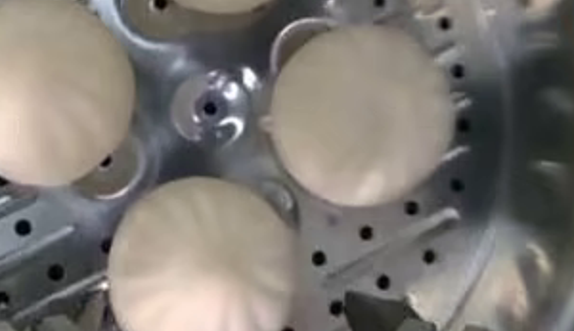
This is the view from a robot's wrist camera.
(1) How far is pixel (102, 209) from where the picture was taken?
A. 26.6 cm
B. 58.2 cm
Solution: A
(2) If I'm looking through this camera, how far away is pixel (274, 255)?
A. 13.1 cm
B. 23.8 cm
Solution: B
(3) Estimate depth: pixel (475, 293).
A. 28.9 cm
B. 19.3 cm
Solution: A
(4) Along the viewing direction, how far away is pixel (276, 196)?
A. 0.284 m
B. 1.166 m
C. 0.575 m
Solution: A
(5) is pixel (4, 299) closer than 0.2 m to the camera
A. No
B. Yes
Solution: A
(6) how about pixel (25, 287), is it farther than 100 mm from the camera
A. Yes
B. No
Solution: A
